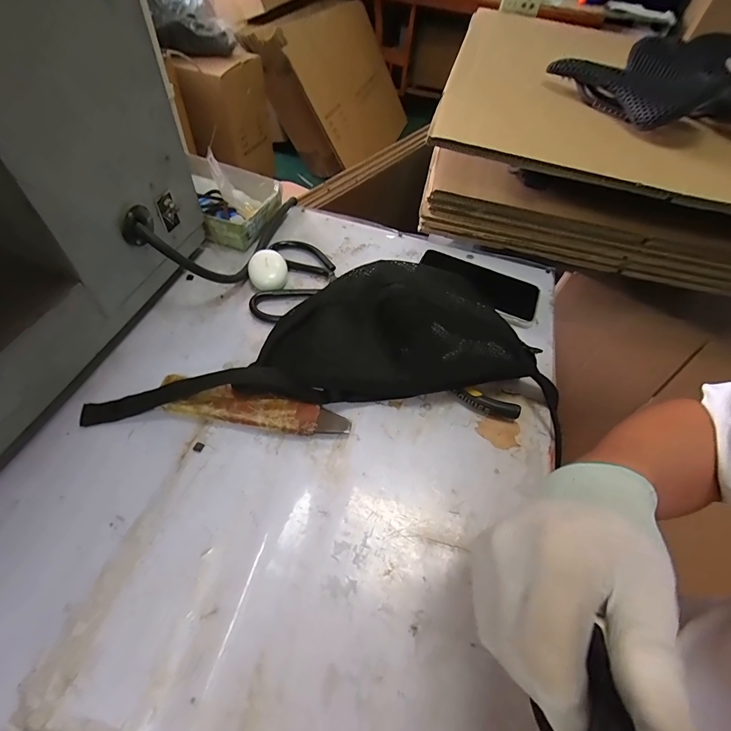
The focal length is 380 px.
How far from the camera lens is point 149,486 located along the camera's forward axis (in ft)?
1.076

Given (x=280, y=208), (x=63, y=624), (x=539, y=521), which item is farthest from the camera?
(x=280, y=208)

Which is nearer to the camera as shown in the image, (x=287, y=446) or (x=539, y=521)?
(x=539, y=521)

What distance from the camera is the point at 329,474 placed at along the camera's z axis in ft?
1.135

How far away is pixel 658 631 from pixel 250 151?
2.038 meters

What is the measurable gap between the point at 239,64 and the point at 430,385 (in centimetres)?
192.9

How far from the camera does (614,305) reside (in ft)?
2.666

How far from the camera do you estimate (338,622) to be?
28.3 cm

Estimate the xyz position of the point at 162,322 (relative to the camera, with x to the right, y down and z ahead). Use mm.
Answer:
(-231, -49, 431)

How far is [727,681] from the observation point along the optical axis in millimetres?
283

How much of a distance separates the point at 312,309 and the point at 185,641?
28.2 centimetres

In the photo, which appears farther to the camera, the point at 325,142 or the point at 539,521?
the point at 325,142

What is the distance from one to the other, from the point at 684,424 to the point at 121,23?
0.580 meters

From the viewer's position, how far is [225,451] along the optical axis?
0.353m

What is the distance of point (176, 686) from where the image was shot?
0.254 meters

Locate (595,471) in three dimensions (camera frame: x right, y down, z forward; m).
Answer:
(0.142, 0.065, 0.234)

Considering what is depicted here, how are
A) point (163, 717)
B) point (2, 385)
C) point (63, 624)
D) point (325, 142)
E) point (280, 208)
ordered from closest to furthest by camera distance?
point (163, 717) < point (63, 624) < point (2, 385) < point (280, 208) < point (325, 142)

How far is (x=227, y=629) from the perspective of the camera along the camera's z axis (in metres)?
0.273

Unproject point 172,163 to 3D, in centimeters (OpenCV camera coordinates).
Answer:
(-20.7, -21.7, 40.5)

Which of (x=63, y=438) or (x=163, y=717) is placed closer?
(x=163, y=717)

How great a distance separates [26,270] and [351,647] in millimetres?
416

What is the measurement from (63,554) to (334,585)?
0.694 feet

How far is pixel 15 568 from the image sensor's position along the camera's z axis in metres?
0.286
